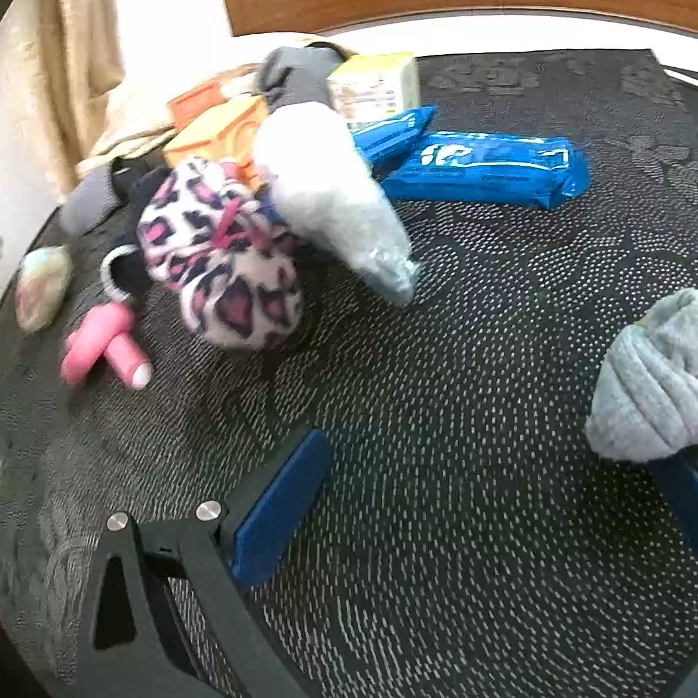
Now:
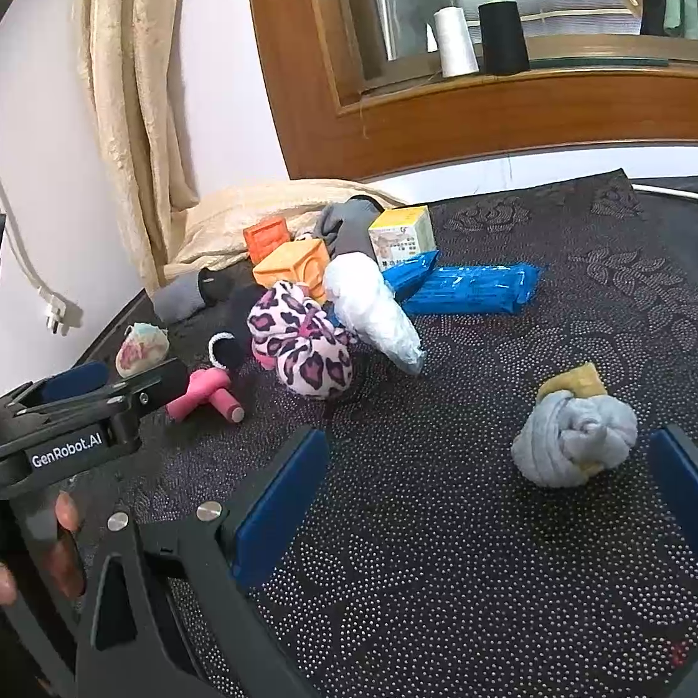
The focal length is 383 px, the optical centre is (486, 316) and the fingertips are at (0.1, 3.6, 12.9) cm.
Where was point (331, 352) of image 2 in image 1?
[266, 272]
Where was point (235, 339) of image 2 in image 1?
[137, 254]
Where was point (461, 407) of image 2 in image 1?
[487, 366]
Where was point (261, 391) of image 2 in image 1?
[171, 338]
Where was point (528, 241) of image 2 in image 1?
[546, 110]
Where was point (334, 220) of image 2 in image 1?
[280, 69]
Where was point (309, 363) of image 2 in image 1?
[229, 296]
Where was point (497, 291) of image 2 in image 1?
[529, 174]
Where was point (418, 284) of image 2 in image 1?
[403, 155]
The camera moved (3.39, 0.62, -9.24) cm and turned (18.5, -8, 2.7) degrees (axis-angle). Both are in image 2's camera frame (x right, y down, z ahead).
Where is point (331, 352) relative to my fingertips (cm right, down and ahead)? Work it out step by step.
Same point in image 1: (266, 272)
Lens distortion: too large to triangulate
Depth by eye ≈ 21.8 cm
Right of the camera ≈ -9.4 cm
Down from the camera ≈ 2.1 cm
From the fingertips = (right, down, depth) - fingertips = (-9.4, 2.1, 21.8) - (0.1, 3.6, 12.9) = (-9.5, -1.5, 8.9) cm
Between the fingers? no
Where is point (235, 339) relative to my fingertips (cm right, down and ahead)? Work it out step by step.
Same point in image 1: (137, 254)
Lens distortion: too large to triangulate
Depth by eye ≈ 25.9 cm
Right of the camera ≈ -20.2 cm
Down from the camera ≈ 1.8 cm
From the fingertips = (right, down, depth) - fingertips = (-20.2, 1.8, 25.9) - (0.1, 3.6, 12.9) = (-20.3, -1.8, 13.0) cm
Between the fingers? no
